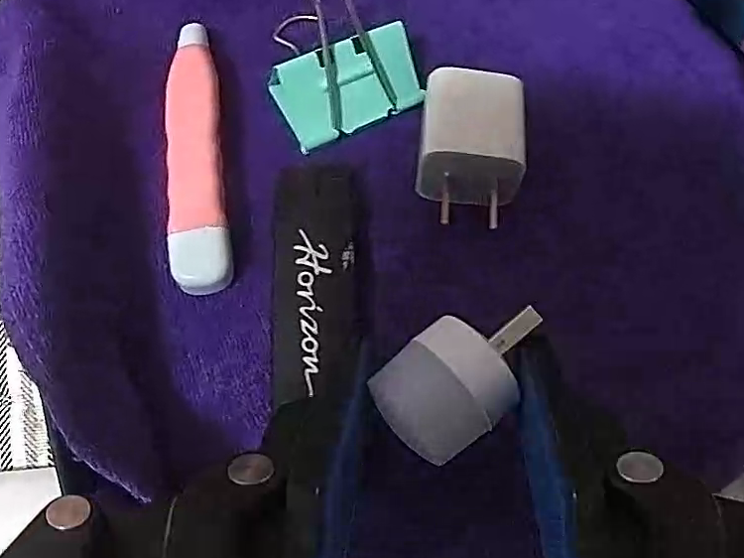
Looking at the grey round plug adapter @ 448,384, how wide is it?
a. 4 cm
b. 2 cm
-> b. 2 cm
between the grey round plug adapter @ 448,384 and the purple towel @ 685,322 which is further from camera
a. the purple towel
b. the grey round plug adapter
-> a. the purple towel
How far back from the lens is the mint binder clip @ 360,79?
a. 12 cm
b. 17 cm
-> b. 17 cm
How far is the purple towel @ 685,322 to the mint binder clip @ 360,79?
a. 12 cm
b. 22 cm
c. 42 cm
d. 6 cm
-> a. 12 cm
